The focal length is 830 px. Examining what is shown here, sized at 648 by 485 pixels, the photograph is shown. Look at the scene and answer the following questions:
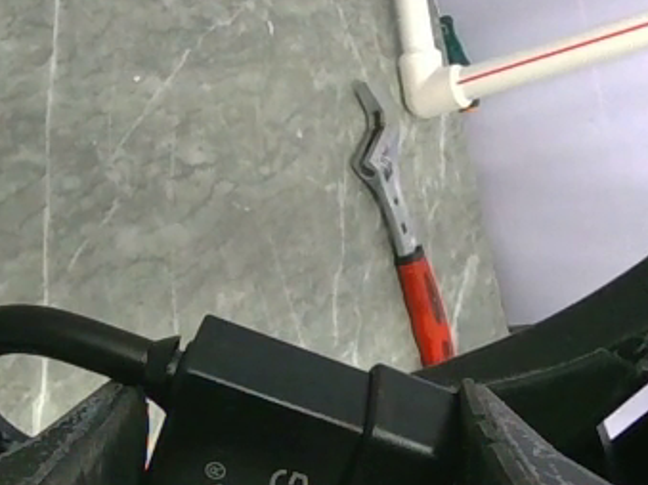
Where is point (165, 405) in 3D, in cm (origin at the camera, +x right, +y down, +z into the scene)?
(-2.6, 2.7, 13.7)

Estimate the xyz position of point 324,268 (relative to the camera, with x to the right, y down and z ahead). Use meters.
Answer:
(0.000, 0.017, 0.526)

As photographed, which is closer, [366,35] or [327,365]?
[327,365]

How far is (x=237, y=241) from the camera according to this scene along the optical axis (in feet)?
1.515

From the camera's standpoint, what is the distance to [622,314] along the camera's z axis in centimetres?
18.4

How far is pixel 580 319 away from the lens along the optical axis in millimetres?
189

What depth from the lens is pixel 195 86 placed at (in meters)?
0.456

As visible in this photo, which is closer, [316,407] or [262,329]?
[316,407]

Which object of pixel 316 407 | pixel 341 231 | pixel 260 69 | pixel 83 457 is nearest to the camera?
pixel 83 457

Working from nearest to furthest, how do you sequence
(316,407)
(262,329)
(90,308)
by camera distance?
(316,407), (90,308), (262,329)

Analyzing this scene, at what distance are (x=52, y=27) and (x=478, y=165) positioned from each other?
0.501 meters

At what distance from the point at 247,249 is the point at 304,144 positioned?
9.8cm

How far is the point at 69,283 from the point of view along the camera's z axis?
14.36 inches

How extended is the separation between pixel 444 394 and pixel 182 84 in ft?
1.108

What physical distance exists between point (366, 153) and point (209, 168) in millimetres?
156

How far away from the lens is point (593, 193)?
748mm

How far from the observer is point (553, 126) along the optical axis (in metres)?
0.757

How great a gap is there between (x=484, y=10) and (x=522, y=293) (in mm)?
268

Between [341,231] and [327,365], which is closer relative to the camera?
[327,365]

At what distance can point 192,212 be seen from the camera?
0.435 m

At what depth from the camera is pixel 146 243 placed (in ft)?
1.331

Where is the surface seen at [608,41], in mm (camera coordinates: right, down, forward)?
(190, -134, 556)
